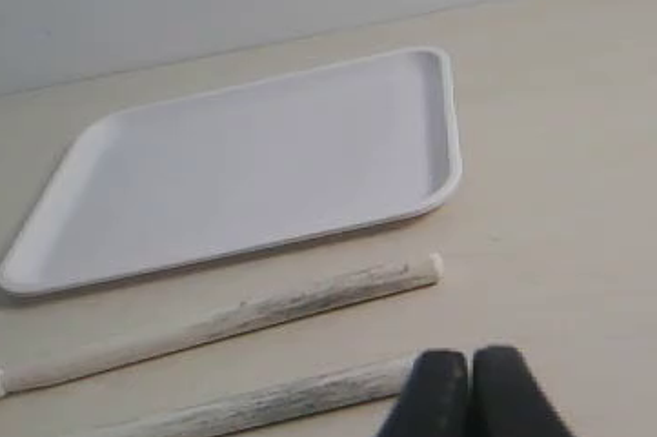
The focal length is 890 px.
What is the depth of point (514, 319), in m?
0.39
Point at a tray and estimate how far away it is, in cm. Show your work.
Pixel: (242, 168)
Endpoints: (30, 215), (456, 123)
Span in the image = √((456 - 30)² + (215 - 123)²) = 436 px
Actual span ≈ 26.0 cm
Depth = focal length · actual span / span in the image = 890 · 26.0 / 436 = 53.1 cm
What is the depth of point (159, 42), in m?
0.70
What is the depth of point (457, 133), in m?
0.50
